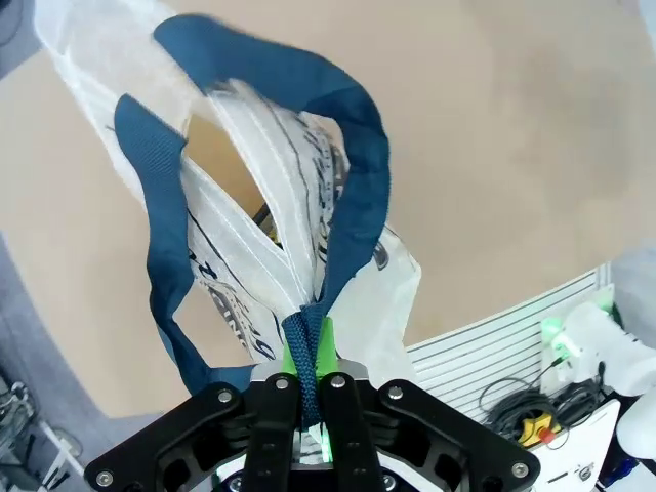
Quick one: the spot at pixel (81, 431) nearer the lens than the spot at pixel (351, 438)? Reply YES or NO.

NO

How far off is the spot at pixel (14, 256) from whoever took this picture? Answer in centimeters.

44.5 cm

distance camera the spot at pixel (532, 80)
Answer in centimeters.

43.0 cm

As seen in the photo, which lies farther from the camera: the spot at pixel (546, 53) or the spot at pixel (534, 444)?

The spot at pixel (534, 444)

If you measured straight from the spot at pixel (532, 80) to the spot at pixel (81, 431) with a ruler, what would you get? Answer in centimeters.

236.5 cm

